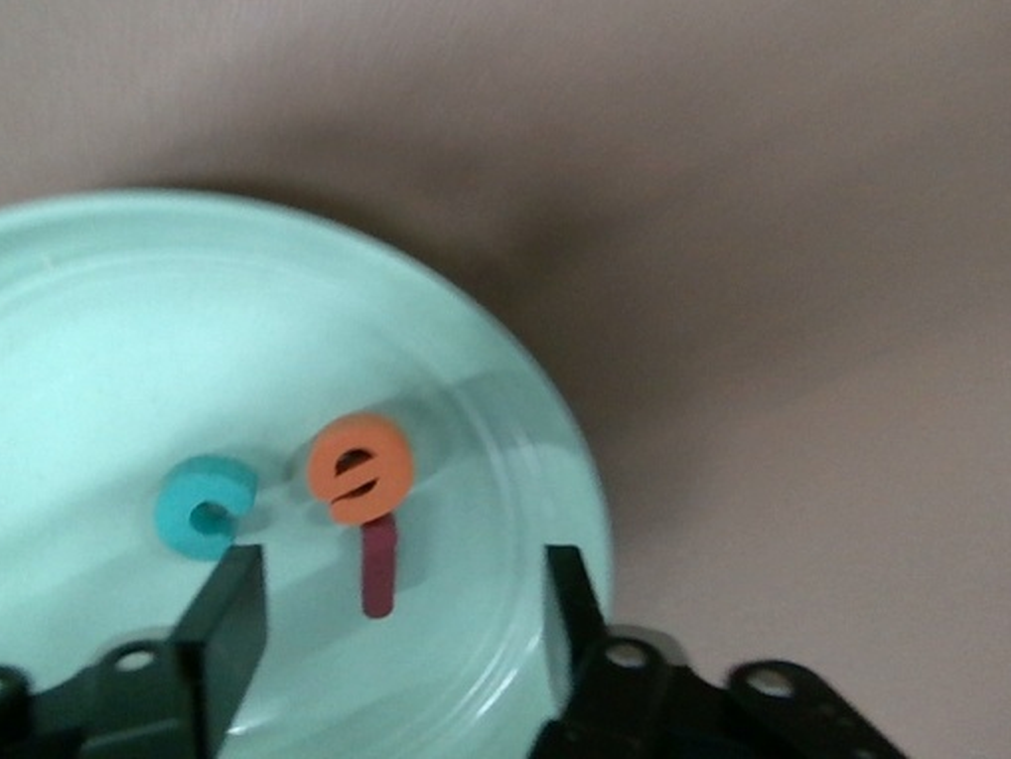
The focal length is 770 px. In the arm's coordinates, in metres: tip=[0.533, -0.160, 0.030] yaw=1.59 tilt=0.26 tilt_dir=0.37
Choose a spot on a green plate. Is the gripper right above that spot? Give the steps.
Green plate: pixel (14, 376)
Spot straight below the gripper: (399, 512)
Offset right in the picture ≈ -0.084 m
Offset up in the picture ≈ 0.040 m
Picture right, in the arm's axes = (cos(yaw), sin(yaw)) = (cos(1.59), sin(1.59)) = (-0.019, 1.000)
Picture up, in the arm's axes = (-sin(yaw), cos(yaw)) = (-1.000, -0.019)
Move = offset right * picture right + offset up * picture up = -0.084 * (-0.019, 1.000) + 0.040 * (-1.000, -0.019) = (-0.038, -0.085) m
Goal = tip + move = (0.533, -0.160) + (-0.038, -0.085) = (0.495, -0.245) m
Distance to move = sqrt((-0.038)^2 + (-0.085)^2) = 0.093 m
Lined up (within 0.02 m)? 0.093 >= 0.02, so no
